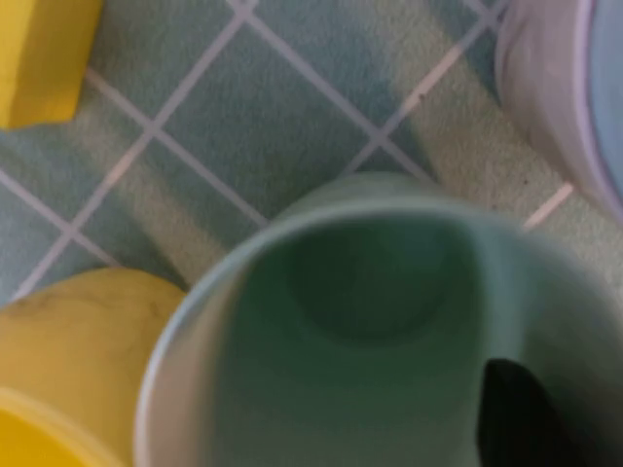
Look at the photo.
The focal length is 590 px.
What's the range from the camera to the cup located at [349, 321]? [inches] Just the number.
7.1
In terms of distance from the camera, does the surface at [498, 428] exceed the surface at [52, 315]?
Nope
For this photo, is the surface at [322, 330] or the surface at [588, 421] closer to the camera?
surface at [588, 421]
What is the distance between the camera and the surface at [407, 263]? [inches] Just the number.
7.0
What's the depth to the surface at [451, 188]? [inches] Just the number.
6.8
